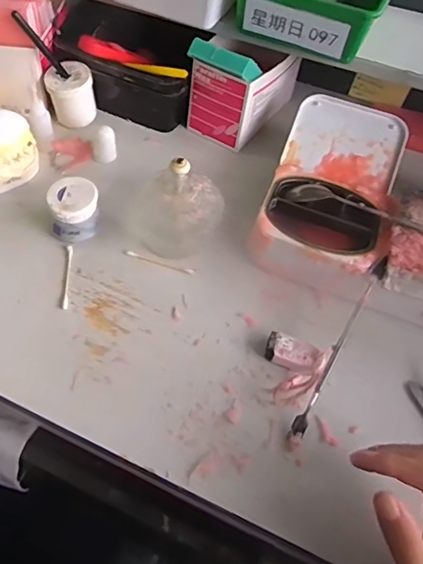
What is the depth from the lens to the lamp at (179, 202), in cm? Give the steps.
Opposite edges: (207, 178), (145, 249)
Actual size across the line of sight ≈ 9.4 cm
Size in pixels = sqrt((207 - 145)^2 + (249 - 178)^2) = 94 px
Focal length ≈ 500 px
Depth = focal length * actual size / size in pixels = 500 * 9.4 / 94 = 50.0 cm
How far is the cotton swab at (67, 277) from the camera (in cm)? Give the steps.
Opposite edges: (70, 244), (63, 310)
Actual size across the line of sight ≈ 6.5 cm
Size in pixels = sqrt((70 - 63)^2 + (310 - 244)^2) = 66 px
Depth = focal length * actual size / size in pixels = 500 * 6.5 / 66 = 49.2 cm
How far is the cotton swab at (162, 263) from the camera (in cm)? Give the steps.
Opposite edges: (123, 251), (194, 273)
Actual size across the line of sight ≈ 7.8 cm
Size in pixels = sqrt((194 - 123)^2 + (273 - 251)^2) = 74 px
Depth = focal length * actual size / size in pixels = 500 * 7.8 / 74 = 52.7 cm
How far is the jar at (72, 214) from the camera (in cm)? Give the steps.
Opposite edges: (72, 177), (72, 244)
Actual size across the line of sight ≈ 7.0 cm
Size in pixels = 244 - 177 = 67 px
Depth = focal length * actual size / size in pixels = 500 * 7.0 / 67 = 52.2 cm
